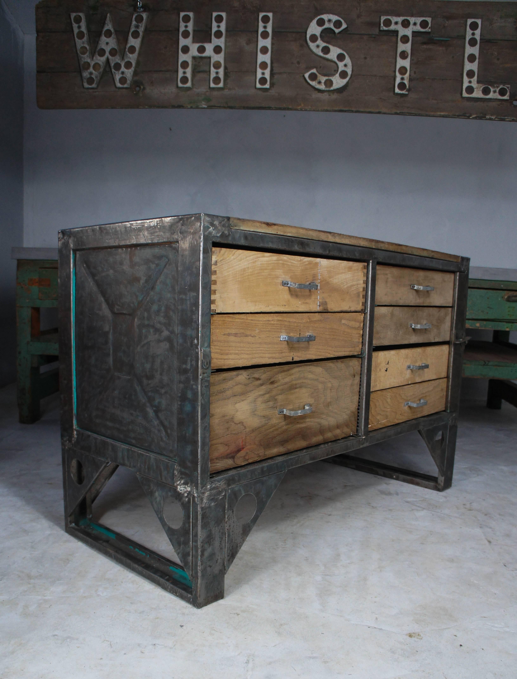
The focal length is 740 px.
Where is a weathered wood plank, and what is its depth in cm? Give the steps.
Pixel: (335, 239)
Edge pixels: (231, 221), (459, 257)
Apparent size = √((459 - 231)² + (257 - 221)²) = 231 px
True size ≈ 65.7 cm
Distance from the camera = focal length · true size / apparent size = 740 · 65.7 / 231 = 210.5 cm
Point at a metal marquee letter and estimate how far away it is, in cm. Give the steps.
Pixel: (473, 68)
Edge pixels: (467, 20), (485, 98)
Apparent size = √((485 - 467)² + (98 - 20)²) = 80 px
True size ≈ 34.7 cm
Distance from the camera = focal length · true size / apparent size = 740 · 34.7 / 80 = 321.0 cm
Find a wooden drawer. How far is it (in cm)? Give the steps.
Pixel: (273, 326)
Edge pixels: (210, 341), (361, 332)
Apparent size = √((361 - 210)² + (341 - 332)²) = 151 px
True size ≈ 41.4 cm
Distance from the camera = focal length · true size / apparent size = 740 · 41.4 / 151 = 202.9 cm
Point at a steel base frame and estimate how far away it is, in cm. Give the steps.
Pixel: (188, 455)
Edge pixels: (76, 537), (467, 259)
Apparent size = √((467 - 76)² + (537 - 259)²) = 480 px
True size ≈ 128.4 cm
Distance from the camera = focal length · true size / apparent size = 740 · 128.4 / 480 = 197.9 cm
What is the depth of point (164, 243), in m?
1.916
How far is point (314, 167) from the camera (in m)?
4.742
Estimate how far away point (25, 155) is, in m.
4.980
